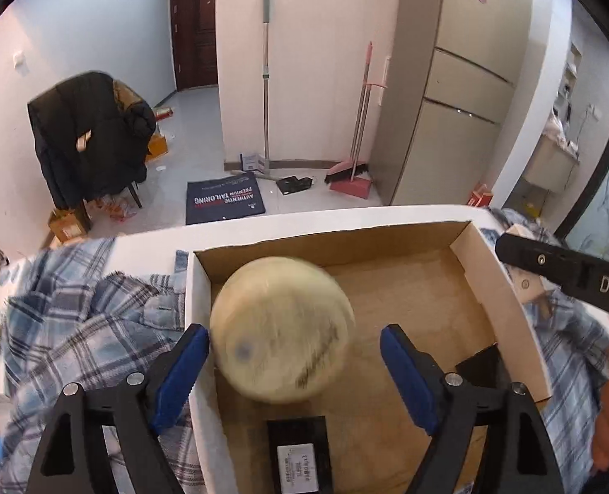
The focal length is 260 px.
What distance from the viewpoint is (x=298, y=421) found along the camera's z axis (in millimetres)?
115

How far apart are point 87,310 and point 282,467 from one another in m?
0.179

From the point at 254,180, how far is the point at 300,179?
27.8 centimetres

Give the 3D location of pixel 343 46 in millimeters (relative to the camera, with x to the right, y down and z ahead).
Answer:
(217, -1062, 1021)

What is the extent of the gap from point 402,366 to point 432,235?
154 millimetres

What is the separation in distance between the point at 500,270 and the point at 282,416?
20.3 centimetres

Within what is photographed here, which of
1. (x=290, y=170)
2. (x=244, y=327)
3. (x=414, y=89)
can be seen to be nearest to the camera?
(x=244, y=327)

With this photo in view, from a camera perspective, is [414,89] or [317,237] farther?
[414,89]

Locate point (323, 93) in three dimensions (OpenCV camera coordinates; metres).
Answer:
(0.114, -0.854, 1.231)

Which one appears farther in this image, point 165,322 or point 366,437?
point 165,322

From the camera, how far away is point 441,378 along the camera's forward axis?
0.067 meters

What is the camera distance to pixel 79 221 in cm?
105.1

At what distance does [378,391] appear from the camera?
5.65 inches

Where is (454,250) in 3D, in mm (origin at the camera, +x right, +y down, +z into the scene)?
(149, 2, 222)

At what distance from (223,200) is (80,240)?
95.3cm

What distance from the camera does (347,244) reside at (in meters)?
0.184

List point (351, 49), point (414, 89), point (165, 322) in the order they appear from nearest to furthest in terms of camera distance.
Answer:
point (165, 322)
point (414, 89)
point (351, 49)

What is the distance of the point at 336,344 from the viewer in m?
0.108

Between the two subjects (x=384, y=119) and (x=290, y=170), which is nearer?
(x=384, y=119)

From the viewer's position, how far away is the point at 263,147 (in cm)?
147.0

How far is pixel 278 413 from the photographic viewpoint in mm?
130

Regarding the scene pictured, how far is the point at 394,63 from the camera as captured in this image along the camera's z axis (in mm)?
1033

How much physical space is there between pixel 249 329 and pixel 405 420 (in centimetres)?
12.6
